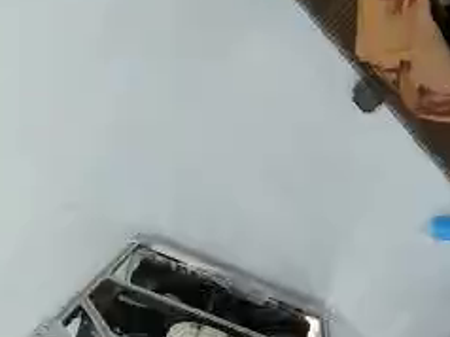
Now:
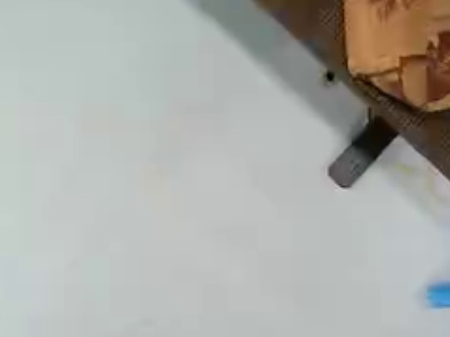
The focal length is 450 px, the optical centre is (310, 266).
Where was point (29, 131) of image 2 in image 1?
[57, 21]
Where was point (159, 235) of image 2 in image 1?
[182, 140]
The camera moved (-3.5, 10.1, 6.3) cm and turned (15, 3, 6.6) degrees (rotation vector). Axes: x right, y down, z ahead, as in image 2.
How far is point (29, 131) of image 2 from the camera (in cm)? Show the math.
In image 1: (57, 21)
Lens distortion: small
With the camera's turn undone = (57, 21) rotated by (-15, -3, -6.6) degrees = (31, 181)
Parallax in y = 181 − 131 = 50 px
Pixels from centre = 181 − 266 = -85 px
Depth = (focal length × move down − pixels from centre × move ahead) / parallax = (450 × 10.1 − (-85) × 6.3) / 50 = (4545 − (-535.5)) / 50 = 5080.5 / 50 = 101.6 cm
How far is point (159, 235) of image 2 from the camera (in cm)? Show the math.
In image 1: (182, 140)
Lens distortion: small
With the camera's turn undone = (182, 140) rotated by (-15, -3, -6.6) degrees = (154, 276)
Parallax in y = 276 − 235 = 41 px
Pixels from centre = 276 − 266 = 10 px
Depth = (focal length × move down − pixels from centre × move ahead) / parallax = (450 × 10.1 − 10 × 6.3) / 41 = (4545 − 63) / 41 = 4482 / 41 = 109.3 cm
